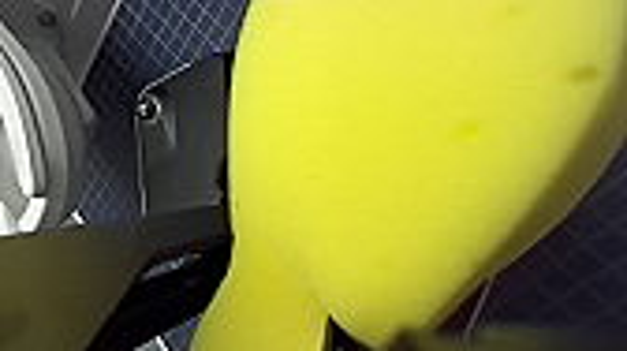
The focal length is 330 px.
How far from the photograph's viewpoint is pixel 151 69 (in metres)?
1.01

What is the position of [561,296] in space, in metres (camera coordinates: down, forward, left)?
(0.199, 0.544, -0.432)

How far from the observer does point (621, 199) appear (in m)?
0.49

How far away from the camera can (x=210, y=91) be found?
539 millimetres

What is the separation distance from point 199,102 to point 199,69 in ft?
0.19

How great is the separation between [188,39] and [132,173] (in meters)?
0.47

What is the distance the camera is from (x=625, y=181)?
1.590 ft

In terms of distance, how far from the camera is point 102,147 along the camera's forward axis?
1128mm

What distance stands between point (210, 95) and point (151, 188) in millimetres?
218

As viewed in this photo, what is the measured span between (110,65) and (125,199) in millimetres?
453

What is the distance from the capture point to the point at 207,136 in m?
0.54

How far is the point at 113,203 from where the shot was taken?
1128 mm

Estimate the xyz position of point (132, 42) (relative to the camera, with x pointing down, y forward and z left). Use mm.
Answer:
(-434, 1039, 551)

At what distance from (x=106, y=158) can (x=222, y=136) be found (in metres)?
0.81

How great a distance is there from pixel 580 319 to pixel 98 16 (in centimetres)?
141.3

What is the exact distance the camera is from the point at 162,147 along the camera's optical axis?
592 mm

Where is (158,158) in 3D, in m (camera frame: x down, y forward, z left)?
(-0.036, 0.597, 0.268)

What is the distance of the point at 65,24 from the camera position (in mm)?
954
